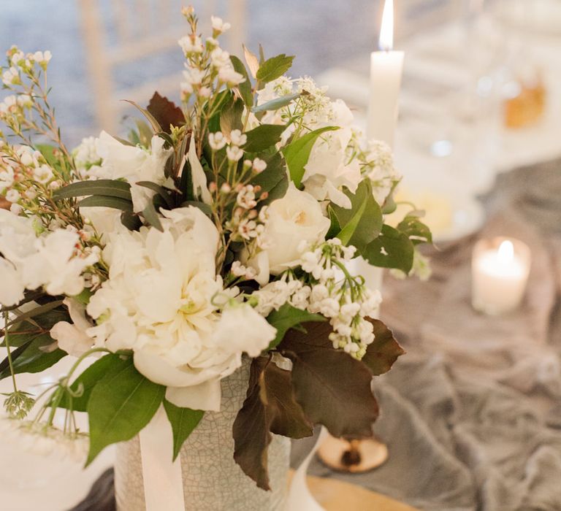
Roughly how far is point (267, 378) from the white flower cluster at (327, 295) in the actual scene? Measure in m. -> About 0.068 metres.
Tell me the distance from the camera to the gold candle holder at (353, 454). Measure in m. -> I'd estimate 0.960 metres.
Roughly how far is the brown leaf at (253, 432) from the white peony at (173, 309) in the actual scene? Measure in m. -> They're about 0.092 metres apart.
How far from the gold candle holder at (353, 454) is point (328, 299)? Measure in m. -> They're about 0.384 metres apart.
I'd like the distance from the camera to the white flower cluster at (327, 295). Measure in m. -> The camera is 0.619 metres from the white flower cluster at (327, 295).
What's the depth to the brown leaf at (253, 432)? Measure in m. -> Somewhere near 0.632 metres.
Point (55, 220) from point (120, 360), distance? Measure in m. -> Close to 0.101 metres.
